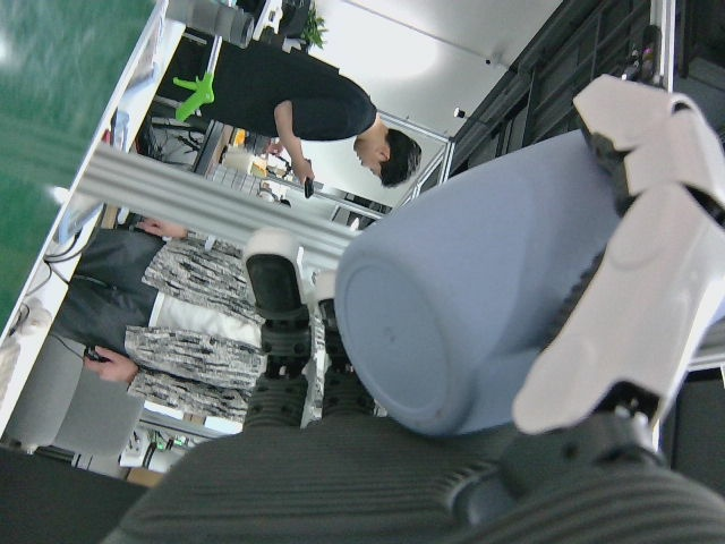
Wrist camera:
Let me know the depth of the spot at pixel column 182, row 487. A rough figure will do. Roughly 8 cm.
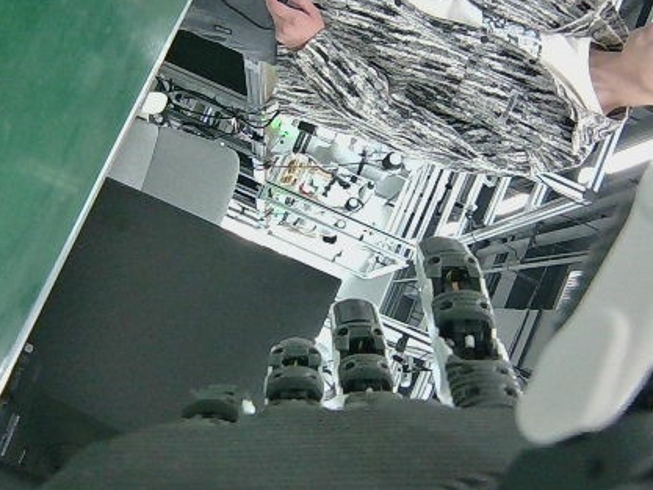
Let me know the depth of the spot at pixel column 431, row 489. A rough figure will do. Roughly 8 cm.
